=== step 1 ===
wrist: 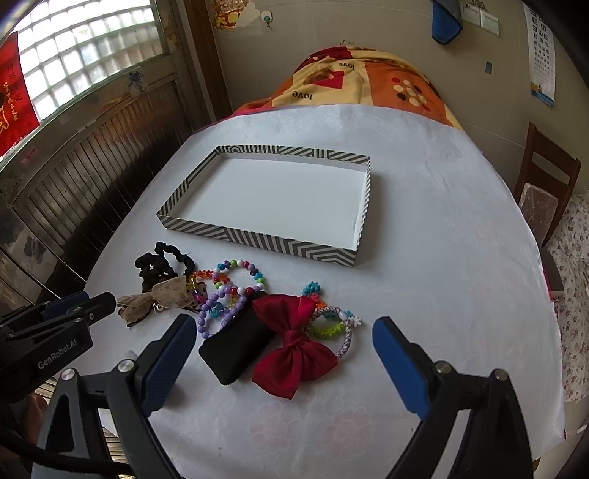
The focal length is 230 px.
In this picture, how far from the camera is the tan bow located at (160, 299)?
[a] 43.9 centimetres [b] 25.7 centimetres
b
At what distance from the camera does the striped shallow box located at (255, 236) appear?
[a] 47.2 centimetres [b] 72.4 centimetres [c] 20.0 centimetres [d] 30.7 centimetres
d
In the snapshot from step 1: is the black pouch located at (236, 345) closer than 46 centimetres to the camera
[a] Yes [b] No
a
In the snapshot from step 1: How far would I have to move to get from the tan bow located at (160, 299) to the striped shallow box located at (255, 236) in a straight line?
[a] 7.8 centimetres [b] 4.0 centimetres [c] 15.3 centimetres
c
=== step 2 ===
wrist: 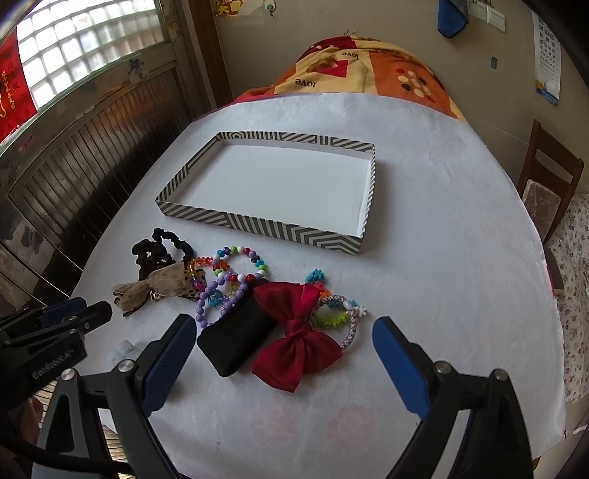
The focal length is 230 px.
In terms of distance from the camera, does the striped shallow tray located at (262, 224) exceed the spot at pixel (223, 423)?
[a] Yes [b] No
a
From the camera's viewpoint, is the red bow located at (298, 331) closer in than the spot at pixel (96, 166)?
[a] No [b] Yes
b
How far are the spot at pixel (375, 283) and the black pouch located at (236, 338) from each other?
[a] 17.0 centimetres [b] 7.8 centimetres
a
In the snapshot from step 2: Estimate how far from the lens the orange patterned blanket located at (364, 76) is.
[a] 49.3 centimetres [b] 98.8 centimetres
a
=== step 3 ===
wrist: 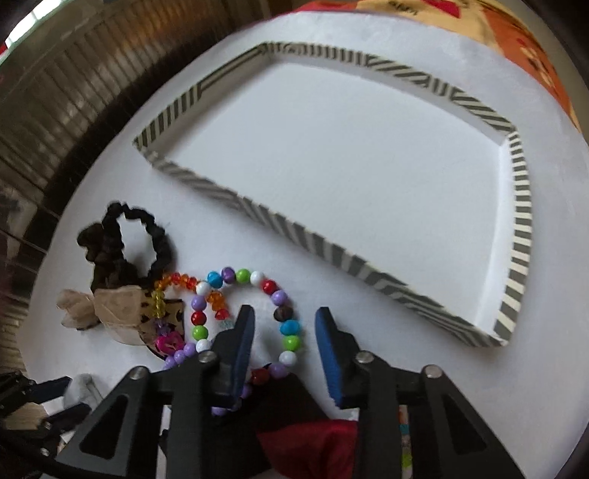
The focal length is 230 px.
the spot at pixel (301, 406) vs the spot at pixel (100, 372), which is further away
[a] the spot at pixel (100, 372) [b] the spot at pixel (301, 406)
a
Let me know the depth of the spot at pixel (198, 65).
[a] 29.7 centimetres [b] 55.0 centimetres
a
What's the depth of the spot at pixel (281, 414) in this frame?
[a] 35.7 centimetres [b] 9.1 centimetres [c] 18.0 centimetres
b
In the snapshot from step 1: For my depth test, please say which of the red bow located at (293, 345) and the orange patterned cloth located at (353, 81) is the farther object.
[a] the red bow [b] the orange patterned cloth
b
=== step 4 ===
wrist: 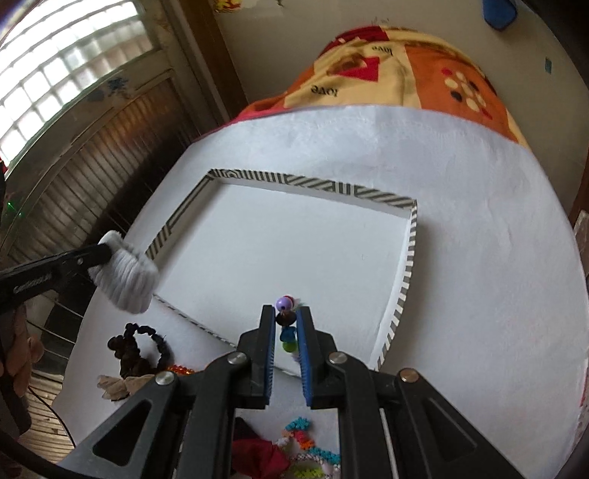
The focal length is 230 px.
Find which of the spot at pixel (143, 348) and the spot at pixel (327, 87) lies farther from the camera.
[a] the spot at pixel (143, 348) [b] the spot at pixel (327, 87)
b
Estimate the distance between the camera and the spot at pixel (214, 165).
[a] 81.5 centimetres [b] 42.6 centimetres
b
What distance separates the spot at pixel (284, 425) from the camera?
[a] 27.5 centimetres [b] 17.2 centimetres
b
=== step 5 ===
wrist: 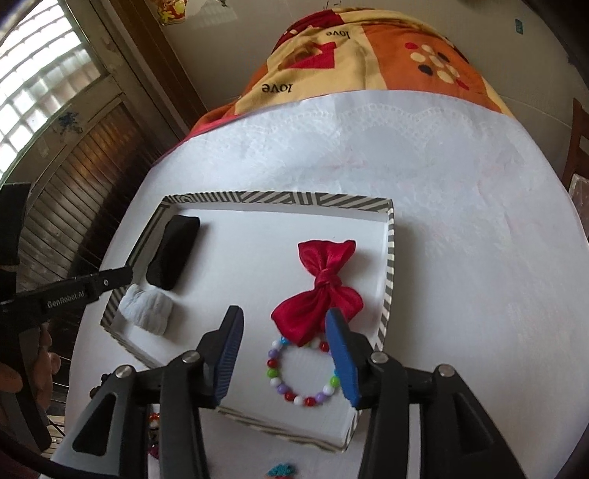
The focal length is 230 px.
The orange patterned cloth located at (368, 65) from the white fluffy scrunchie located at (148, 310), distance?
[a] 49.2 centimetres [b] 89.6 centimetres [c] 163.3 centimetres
a
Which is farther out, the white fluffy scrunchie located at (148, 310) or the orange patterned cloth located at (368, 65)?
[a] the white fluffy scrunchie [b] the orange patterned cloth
b
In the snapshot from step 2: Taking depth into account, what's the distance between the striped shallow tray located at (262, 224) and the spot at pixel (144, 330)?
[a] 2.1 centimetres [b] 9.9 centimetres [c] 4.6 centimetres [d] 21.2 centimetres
d
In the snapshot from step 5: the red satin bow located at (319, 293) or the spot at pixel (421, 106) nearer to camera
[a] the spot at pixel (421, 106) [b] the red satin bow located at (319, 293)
b
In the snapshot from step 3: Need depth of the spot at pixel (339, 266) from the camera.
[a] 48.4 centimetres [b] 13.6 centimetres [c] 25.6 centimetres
b
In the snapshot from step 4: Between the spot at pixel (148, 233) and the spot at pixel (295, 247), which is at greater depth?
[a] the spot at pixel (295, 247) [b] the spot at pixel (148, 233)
b
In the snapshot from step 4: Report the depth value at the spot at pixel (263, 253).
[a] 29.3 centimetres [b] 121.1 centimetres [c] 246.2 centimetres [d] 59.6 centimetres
a
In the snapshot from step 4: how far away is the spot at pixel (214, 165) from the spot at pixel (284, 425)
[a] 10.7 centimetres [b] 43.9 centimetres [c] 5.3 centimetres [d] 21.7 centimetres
b
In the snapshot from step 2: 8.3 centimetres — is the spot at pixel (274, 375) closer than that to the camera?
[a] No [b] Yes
a
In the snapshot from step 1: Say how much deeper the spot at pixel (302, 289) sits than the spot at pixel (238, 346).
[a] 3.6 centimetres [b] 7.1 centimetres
b
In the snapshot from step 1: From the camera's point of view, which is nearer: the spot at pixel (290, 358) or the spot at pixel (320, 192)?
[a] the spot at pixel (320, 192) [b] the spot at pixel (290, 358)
b
